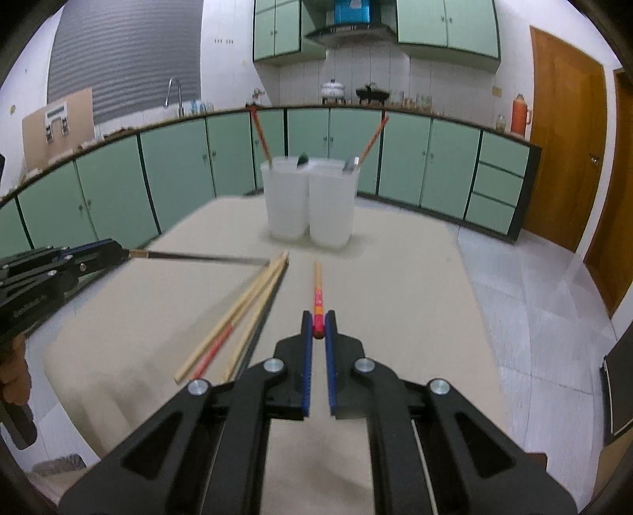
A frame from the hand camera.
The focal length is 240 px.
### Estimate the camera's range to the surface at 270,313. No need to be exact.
0.28 m.

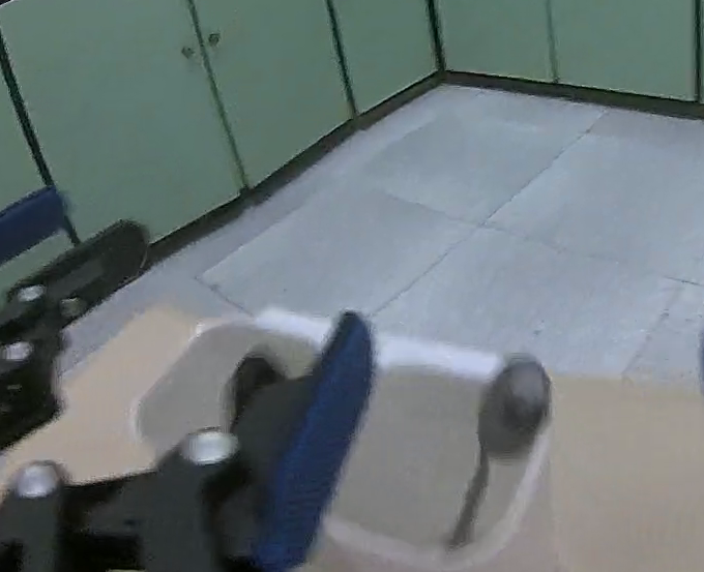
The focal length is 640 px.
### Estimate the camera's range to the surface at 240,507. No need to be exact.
0.08 m.

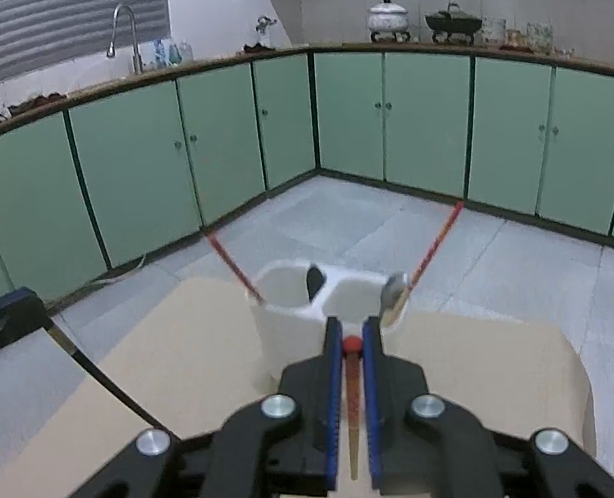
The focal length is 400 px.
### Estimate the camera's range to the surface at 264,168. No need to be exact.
2.09 m.

